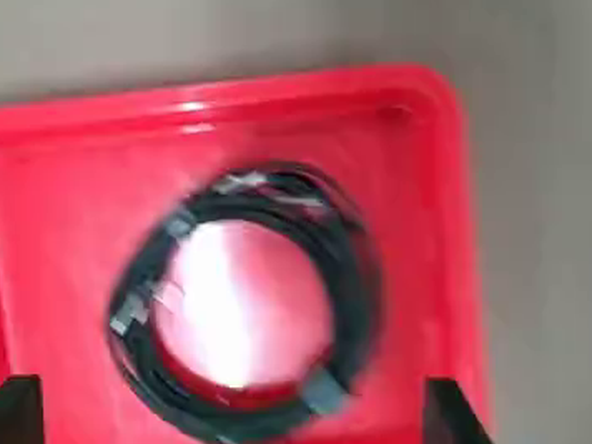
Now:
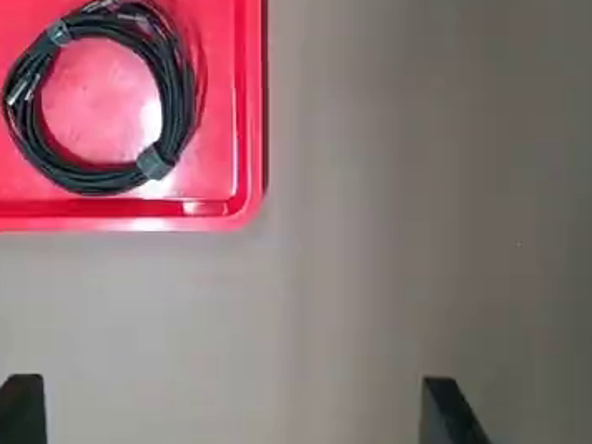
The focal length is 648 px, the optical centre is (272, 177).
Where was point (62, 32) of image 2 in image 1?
[184, 221]
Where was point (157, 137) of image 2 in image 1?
[327, 352]
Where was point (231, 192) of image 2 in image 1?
hidden
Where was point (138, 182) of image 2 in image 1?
[305, 419]
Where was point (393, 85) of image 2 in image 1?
out of view
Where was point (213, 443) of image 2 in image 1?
out of view
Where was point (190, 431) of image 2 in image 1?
out of view
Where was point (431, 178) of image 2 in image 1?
out of view
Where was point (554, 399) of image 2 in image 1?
out of view
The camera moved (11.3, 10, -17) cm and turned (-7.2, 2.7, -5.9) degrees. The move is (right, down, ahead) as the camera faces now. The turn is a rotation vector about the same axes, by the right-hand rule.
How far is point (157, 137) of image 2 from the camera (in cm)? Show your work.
Match in image 1: (327, 352)
Lens distortion: small
Corrected for the turn = (327, 352) rotated by (7.2, -2.7, 5.9) degrees = (282, 270)
Disparity in y = 270 − 137 = 133 px
Pixels from centre = 270 − 177 = 93 px
Depth = (focal length × move down − pixels from centre × move ahead) / disparity = (648 × 10 − 93 × (-17)) / 133 = (6480 − (-1581)) / 133 = 8061 / 133 = 60.6 cm
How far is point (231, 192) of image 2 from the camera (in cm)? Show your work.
Match in image 1: hidden, so can't triangulate
Depth by eye ≈ 62.2 cm
